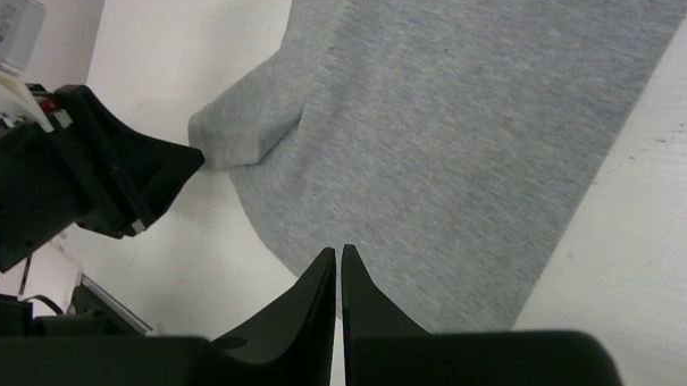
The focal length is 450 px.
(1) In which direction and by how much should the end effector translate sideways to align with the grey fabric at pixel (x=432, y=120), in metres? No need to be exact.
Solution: 0.05 meters to the right, approximately.
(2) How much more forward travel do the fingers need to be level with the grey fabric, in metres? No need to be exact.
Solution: 0.11 meters along the approach axis.
